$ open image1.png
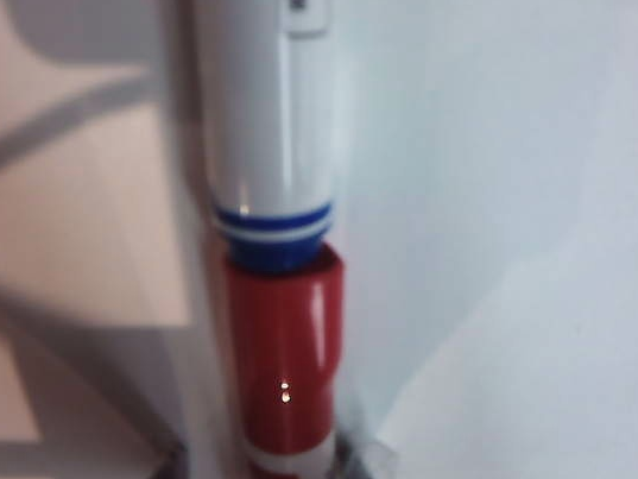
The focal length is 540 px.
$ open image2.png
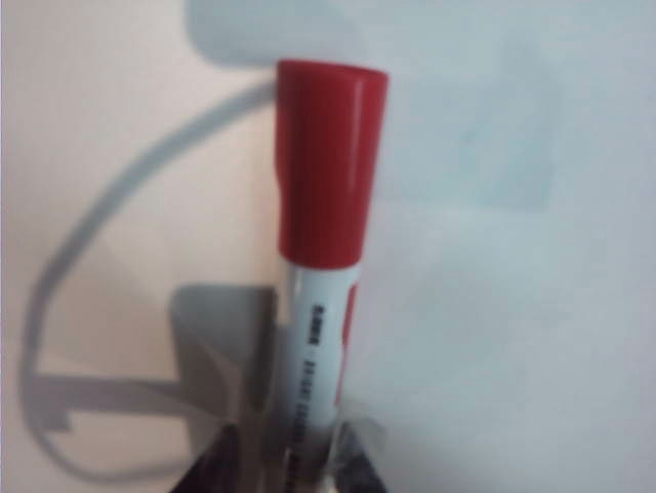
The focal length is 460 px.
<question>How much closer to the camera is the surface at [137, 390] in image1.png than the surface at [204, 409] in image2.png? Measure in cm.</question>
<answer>2.1cm</answer>
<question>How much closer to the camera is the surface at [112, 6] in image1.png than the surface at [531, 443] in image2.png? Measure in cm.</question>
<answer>4.6cm</answer>
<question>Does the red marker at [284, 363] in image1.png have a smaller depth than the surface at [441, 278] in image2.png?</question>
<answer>yes</answer>
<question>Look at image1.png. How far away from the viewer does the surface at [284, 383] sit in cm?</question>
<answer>7.6cm</answer>
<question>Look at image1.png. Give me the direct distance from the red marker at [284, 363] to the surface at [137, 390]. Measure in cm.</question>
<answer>3.6cm</answer>
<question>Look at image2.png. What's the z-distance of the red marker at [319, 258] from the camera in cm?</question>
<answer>8.7cm</answer>
